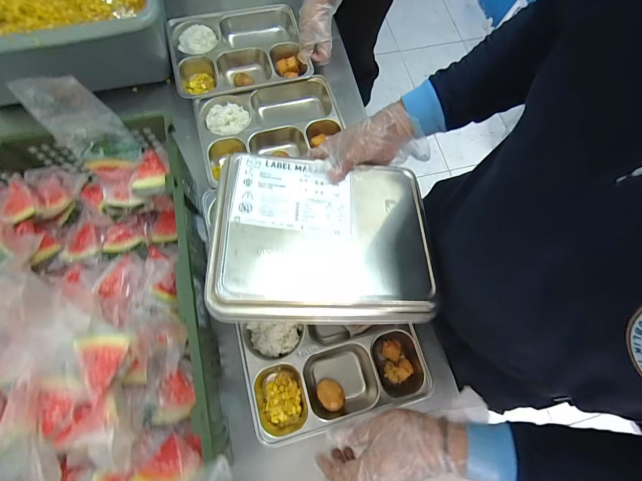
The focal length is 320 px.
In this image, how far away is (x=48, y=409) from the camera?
1.171 feet

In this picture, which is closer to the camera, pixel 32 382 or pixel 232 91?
pixel 32 382

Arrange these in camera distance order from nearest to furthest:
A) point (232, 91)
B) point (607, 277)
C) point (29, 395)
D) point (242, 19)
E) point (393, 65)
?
point (607, 277) < point (29, 395) < point (232, 91) < point (242, 19) < point (393, 65)

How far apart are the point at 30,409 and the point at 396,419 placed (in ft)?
1.28

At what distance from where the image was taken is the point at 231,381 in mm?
537

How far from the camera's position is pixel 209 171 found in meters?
0.60

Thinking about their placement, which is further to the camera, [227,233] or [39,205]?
[39,205]

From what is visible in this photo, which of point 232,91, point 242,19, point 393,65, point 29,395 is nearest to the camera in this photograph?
point 29,395

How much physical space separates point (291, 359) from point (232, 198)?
273mm

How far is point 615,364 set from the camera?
0.21 metres

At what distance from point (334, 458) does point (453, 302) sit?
25.5cm

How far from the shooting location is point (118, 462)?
1.152 feet

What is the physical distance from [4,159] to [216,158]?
0.31 metres

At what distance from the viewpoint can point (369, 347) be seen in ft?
1.69

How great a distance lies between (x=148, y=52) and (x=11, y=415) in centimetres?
60.5

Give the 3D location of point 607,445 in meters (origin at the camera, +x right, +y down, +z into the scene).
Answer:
(0.285, 0.203, 0.315)

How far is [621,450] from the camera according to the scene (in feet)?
1.00

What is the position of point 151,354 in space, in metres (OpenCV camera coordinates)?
(-0.220, 0.148, 0.412)

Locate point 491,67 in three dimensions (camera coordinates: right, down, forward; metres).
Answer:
(0.212, -0.216, 0.394)

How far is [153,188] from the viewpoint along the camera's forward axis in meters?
0.50

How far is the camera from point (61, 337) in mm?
353

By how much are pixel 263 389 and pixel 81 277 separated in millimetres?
330
